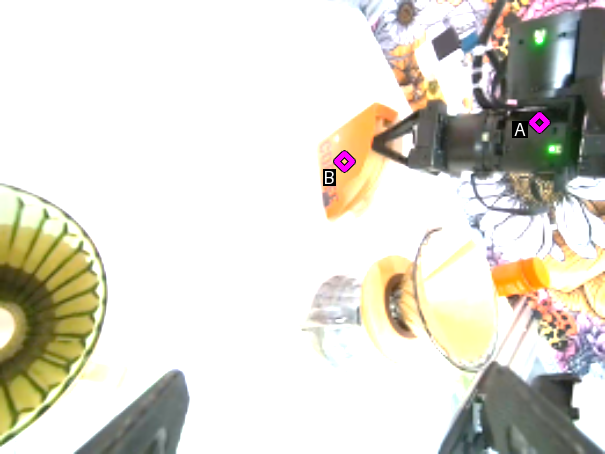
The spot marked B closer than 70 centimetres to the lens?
Yes
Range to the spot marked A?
I'd say 24.3 centimetres.
